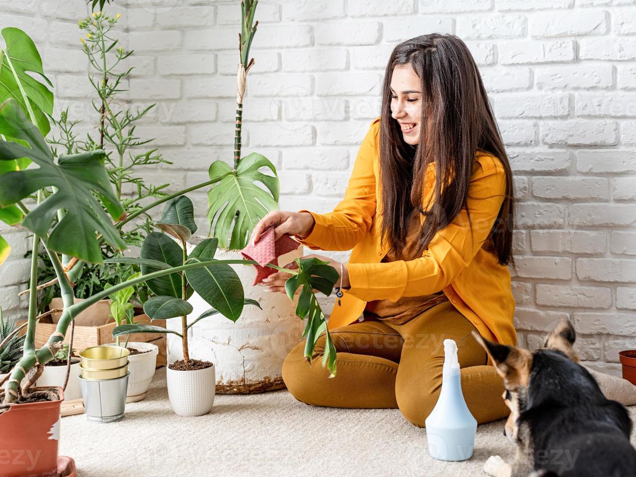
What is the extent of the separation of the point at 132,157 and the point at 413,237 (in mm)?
1308

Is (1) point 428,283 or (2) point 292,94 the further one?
(2) point 292,94

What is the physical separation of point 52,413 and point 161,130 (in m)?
1.56

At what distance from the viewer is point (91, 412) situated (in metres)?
2.05

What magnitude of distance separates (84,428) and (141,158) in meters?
1.20

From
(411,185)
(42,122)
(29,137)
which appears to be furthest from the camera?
(411,185)

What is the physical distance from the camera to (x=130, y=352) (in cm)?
227

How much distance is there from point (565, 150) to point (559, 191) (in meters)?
0.14

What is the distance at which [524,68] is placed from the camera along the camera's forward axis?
7.75ft

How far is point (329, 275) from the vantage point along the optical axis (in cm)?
170

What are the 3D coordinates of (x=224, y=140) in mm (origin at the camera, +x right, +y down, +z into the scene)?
(-378, -399, 2766)

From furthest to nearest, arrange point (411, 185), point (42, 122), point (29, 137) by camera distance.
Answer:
point (411, 185) > point (42, 122) > point (29, 137)

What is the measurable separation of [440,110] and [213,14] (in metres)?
1.16

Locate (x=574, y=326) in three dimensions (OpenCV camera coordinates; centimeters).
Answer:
(90, 31, 238)

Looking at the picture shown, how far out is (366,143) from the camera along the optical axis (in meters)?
2.37

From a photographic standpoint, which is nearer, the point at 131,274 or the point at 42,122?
the point at 42,122

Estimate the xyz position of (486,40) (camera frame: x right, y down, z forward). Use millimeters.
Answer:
(593, -695, 2389)

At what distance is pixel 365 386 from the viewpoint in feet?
7.09

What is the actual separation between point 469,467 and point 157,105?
190cm

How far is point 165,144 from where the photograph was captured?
2.83 meters

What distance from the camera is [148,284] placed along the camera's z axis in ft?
6.77

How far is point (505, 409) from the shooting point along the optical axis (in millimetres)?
2020

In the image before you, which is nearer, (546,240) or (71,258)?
(71,258)
